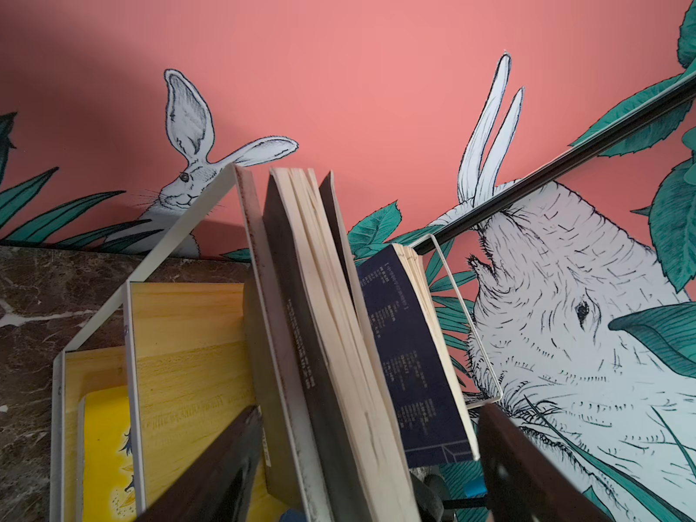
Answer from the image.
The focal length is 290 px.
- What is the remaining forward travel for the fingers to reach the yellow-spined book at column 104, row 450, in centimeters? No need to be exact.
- 11 centimeters
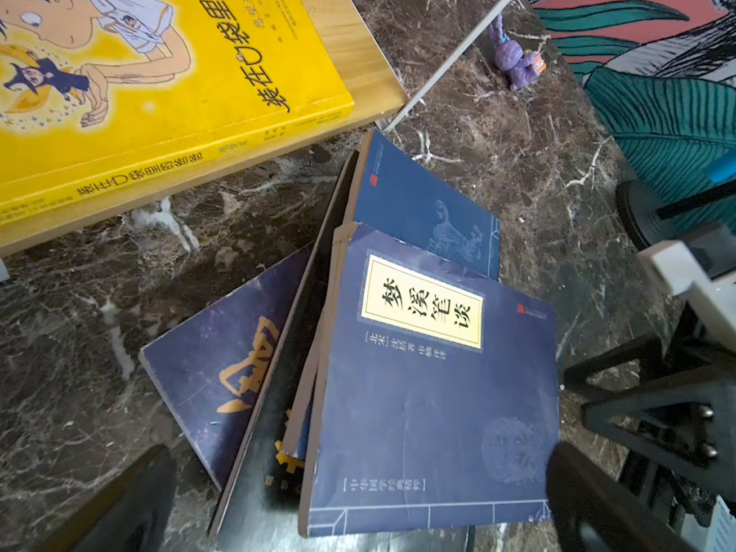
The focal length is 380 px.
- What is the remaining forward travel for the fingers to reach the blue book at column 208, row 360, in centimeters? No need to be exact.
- 8 centimeters
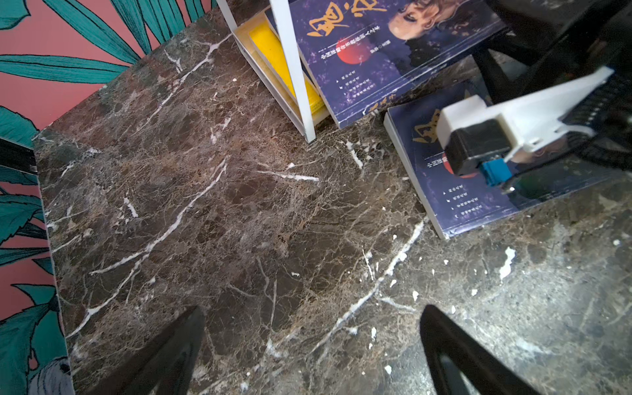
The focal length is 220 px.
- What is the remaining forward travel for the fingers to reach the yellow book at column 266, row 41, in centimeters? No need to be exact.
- 27 centimeters
